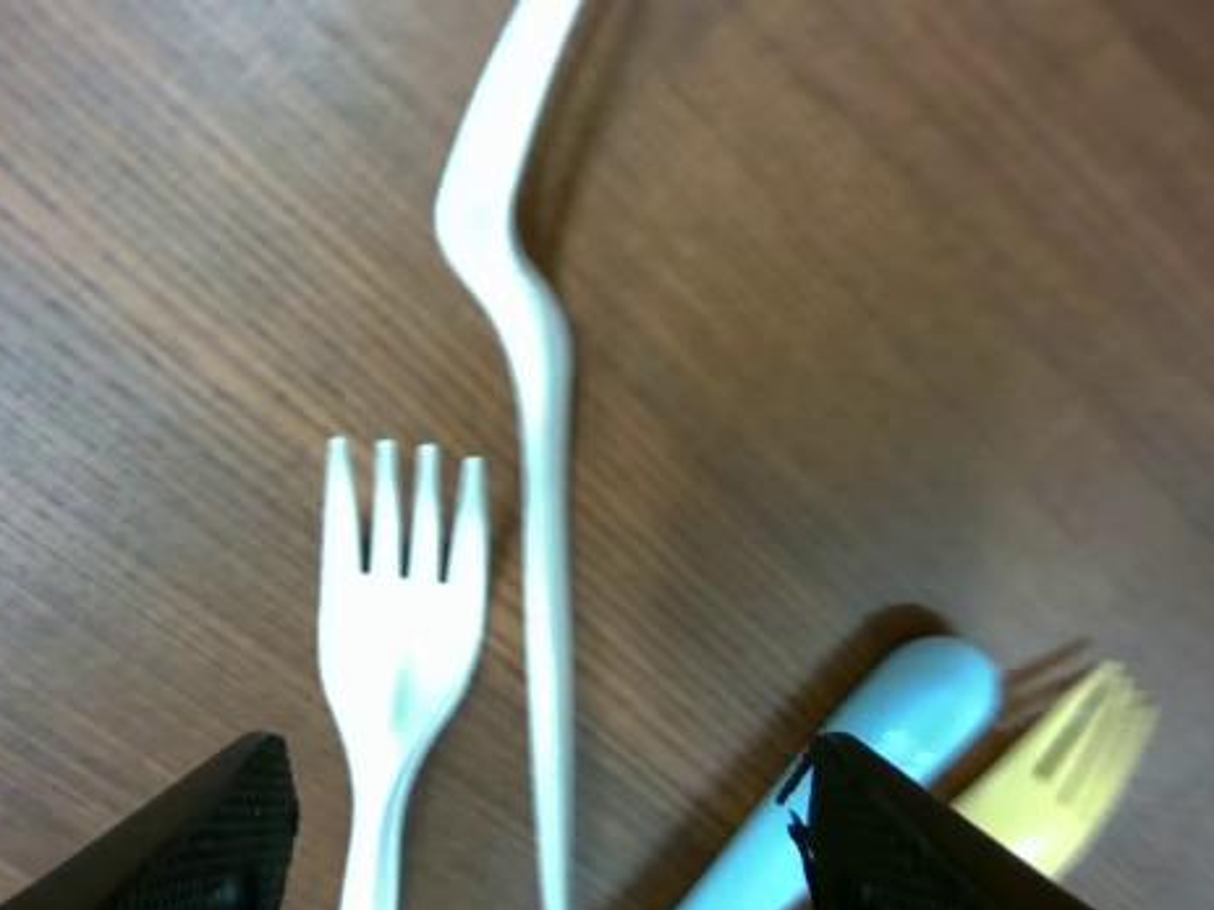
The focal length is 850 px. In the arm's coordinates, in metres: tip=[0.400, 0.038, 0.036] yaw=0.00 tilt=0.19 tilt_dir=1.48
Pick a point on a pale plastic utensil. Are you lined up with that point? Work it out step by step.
Pale plastic utensil: pixel (401, 613)
Where the gripper would land: (545, 596)
Error right in the image ≈ -0.024 m
Error up in the image ≈ -0.002 m
Image right, in the arm's axes = (cos(yaw), sin(yaw)) = (cos(0.00), sin(0.00)) = (1.000, 0.000)
Image up, in the arm's axes = (-sin(yaw), cos(yaw)) = (0.000, 1.000)
Move = error right × image right + error up × image up = -0.024 × (1.000, 0.000) + (-0.002) × (0.000, 1.000) = (-0.024, -0.002) m
New position = tip + move = (0.400, 0.038) + (-0.024, -0.002) = (0.376, 0.036) m
Length of the move = √((-0.024)² + (-0.002)²) = 0.024 m
Lined up (within 0.02 m)? 0.024 ≥ 0.02, so no
